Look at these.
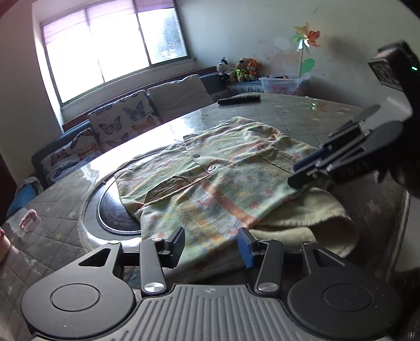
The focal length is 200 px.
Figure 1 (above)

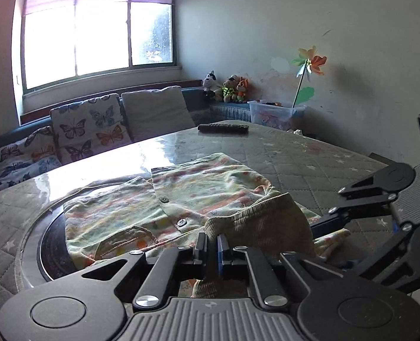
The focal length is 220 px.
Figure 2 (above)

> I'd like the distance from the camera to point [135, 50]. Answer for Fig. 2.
2.50 m
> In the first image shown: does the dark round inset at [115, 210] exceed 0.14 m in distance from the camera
Yes
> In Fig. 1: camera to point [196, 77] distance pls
1.91 m
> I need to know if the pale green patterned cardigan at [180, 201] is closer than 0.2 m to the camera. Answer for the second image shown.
No
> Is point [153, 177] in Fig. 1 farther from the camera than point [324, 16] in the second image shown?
No
